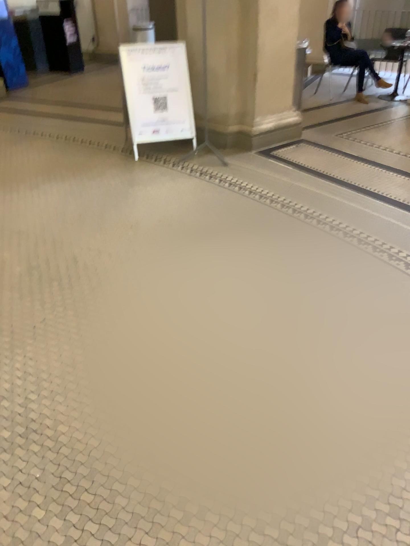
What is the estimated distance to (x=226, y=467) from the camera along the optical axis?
1703 millimetres

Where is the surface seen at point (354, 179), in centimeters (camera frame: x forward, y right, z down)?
(402, 131, -82)

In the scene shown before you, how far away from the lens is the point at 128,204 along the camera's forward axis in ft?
12.1

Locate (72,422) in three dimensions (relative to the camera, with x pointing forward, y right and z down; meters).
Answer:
(1.89, -0.55, 0.63)

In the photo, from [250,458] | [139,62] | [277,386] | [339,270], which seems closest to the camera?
[250,458]

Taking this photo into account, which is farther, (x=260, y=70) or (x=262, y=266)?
(x=260, y=70)

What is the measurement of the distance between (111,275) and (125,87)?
2496 millimetres

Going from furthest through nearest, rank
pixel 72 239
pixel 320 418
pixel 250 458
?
1. pixel 72 239
2. pixel 320 418
3. pixel 250 458

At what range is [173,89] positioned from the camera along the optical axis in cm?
454

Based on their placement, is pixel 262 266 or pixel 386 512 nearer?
pixel 386 512

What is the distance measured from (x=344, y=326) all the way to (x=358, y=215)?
134cm

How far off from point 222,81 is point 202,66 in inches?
9.6

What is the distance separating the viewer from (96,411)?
6.36 feet

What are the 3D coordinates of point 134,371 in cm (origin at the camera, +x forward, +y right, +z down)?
(214, -34, 47)

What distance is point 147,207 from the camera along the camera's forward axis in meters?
3.63

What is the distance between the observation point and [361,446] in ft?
5.80

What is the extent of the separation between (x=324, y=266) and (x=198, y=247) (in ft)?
2.75

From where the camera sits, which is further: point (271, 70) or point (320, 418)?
point (271, 70)

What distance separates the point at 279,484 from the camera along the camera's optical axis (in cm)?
164

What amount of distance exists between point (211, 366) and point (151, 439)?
468 mm

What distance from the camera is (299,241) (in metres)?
3.12

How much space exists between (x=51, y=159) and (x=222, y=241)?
2407 mm

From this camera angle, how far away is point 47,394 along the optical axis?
202cm
